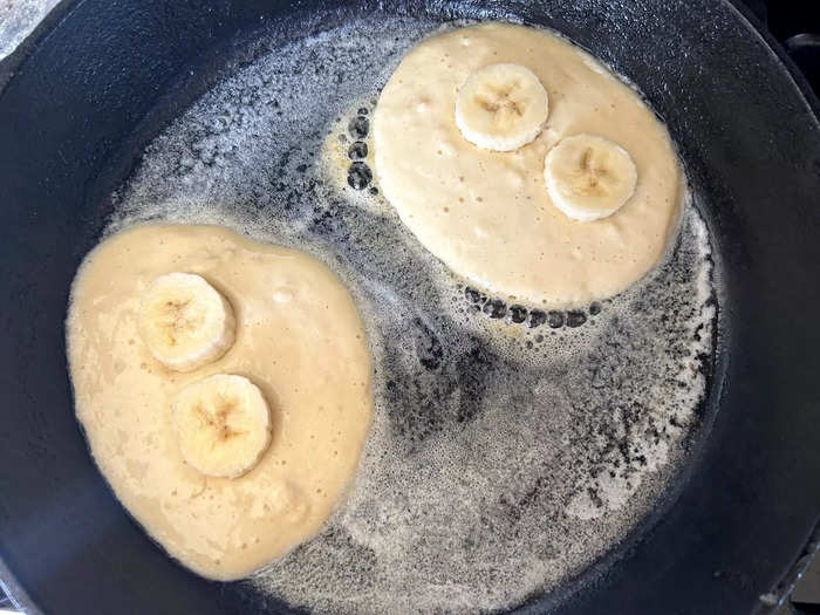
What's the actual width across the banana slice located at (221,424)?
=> Approximately 0.029m.
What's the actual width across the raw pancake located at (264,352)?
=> Approximately 0.086m.
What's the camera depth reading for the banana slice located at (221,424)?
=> Approximately 0.308m.
